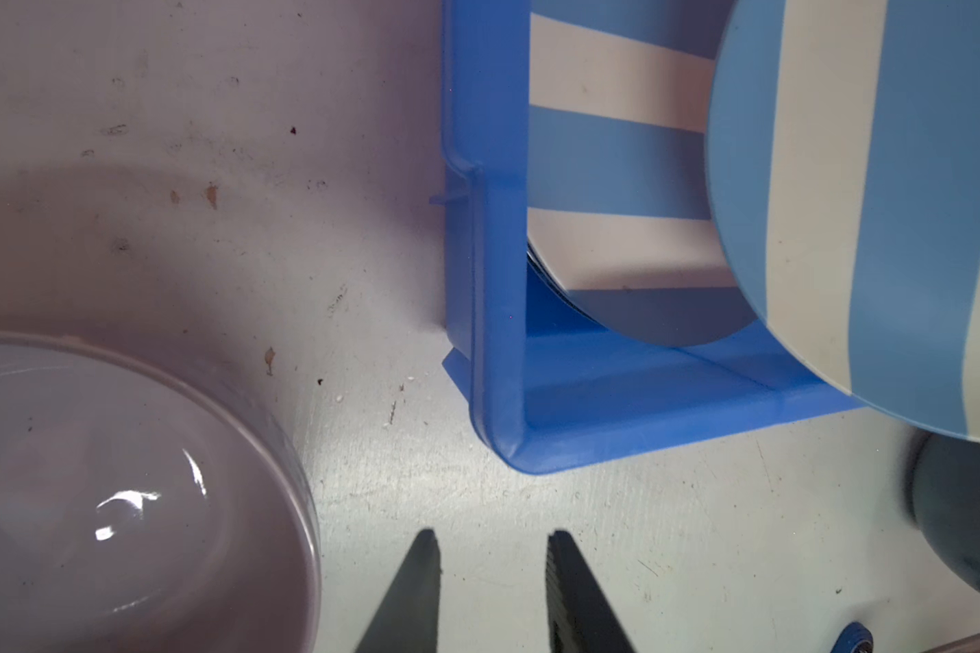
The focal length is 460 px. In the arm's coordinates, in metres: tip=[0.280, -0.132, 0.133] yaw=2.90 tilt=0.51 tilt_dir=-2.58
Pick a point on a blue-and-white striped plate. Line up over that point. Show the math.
Blue-and-white striped plate: at (926, 144)
Where the gripper would land: (389, 390)
Error right in the image ≈ 0.157 m
Error up in the image ≈ 0.091 m
Image right, in the arm's axes = (cos(yaw), sin(yaw)) = (cos(2.90), sin(2.90)) = (-0.971, 0.239)
Image up, in the arm's axes = (-sin(yaw), cos(yaw)) = (-0.239, -0.971)
Move = error right × image right + error up × image up = 0.157 × (-0.971, 0.239) + 0.091 × (-0.239, -0.971) = (-0.174, -0.051) m
Goal = tip + move = (0.280, -0.132) + (-0.174, -0.051) = (0.106, -0.183) m
Distance to move = √((-0.174)² + (-0.051)²) = 0.181 m
Lined up already (within 0.02 m)? 0.181 ≥ 0.02, so no
